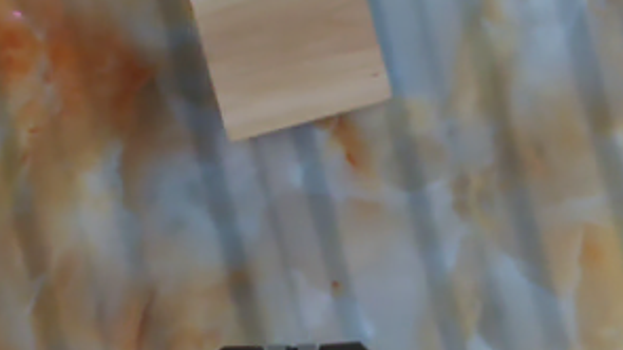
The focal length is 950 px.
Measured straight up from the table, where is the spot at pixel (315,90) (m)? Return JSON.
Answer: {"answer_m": 0.060}
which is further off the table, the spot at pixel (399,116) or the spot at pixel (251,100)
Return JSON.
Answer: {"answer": "spot at pixel (251,100)"}
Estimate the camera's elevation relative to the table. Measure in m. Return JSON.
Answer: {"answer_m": 0.395}
